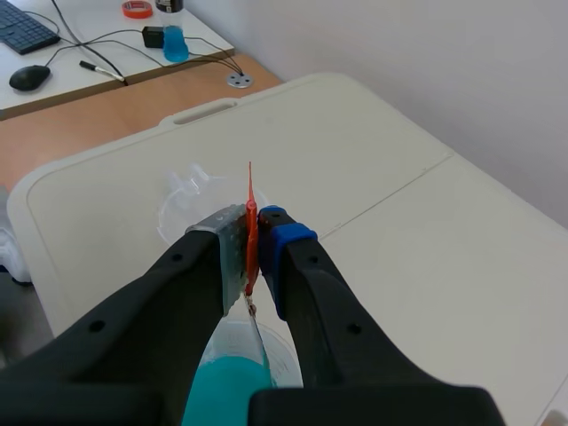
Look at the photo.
<question>Would a person carrying the handle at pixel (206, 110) over to the keyboard at pixel (22, 33) have to move it toward the right or the left side of the photo?</question>
<answer>Left</answer>
<question>The handle is the target. Does the keyboard at pixel (22, 33) need to go farther from the camera or closer to it to reach it? Answer with one word.</question>
<answer>Closer</answer>
<question>Which horizontal direction does the keyboard at pixel (22, 33) take toward the blue solution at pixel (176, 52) in this image, right or left?</question>
<answer>Right</answer>
